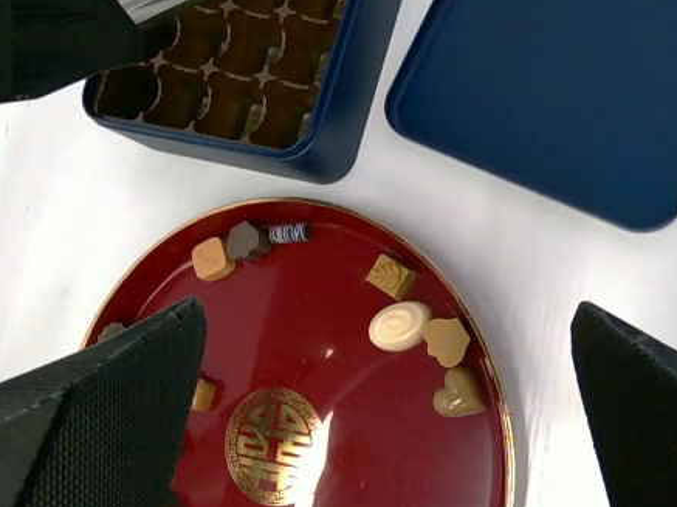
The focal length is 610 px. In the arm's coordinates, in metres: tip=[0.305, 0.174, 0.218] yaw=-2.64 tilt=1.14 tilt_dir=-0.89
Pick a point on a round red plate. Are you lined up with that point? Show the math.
Round red plate: pixel (400, 479)
Where the gripper would land if lowered vertically: (523, 356)
Offset right in the picture ≈ -0.070 m
Offset up in the picture ≈ -0.068 m
Picture right, in the arm's axes = (cos(yaw), sin(yaw)) = (cos(-2.64), sin(-2.64)) = (-0.877, -0.481)
Picture up, in the arm's axes = (-sin(yaw), cos(yaw)) = (0.481, -0.877)
Move = offset right × picture right + offset up × picture up = -0.070 × (-0.877, -0.481) + (-0.068) × (0.481, -0.877) = (0.029, 0.093) m
Target = tip + move = (0.305, 0.174) + (0.029, 0.093) = (0.334, 0.267) m
Length of the move = √(0.029² + 0.093²) = 0.097 m
Lined up (within 0.02 m)? 0.097 ≥ 0.02, so no
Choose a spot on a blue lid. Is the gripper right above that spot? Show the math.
Blue lid: pixel (589, 41)
Where the gripper would land if lowered vertically: (523, 356)
Offset right in the picture ≈ 0.047 m
Offset up in the picture ≈ 0.182 m
Picture right, in the arm's axes = (cos(yaw), sin(yaw)) = (cos(-2.64), sin(-2.64)) = (-0.877, -0.481)
Picture up, in the arm's axes = (-sin(yaw), cos(yaw)) = (0.481, -0.877)
Move = offset right × picture right + offset up × picture up = 0.047 × (-0.877, -0.481) + 0.182 × (0.481, -0.877) = (0.046, -0.182) m
Target = tip + move = (0.305, 0.174) + (0.046, -0.182) = (0.351, -0.008) m
Length of the move = √(0.046² + (-0.182)²) = 0.188 m
Lined up (within 0.02 m)? 0.188 ≥ 0.02, so no
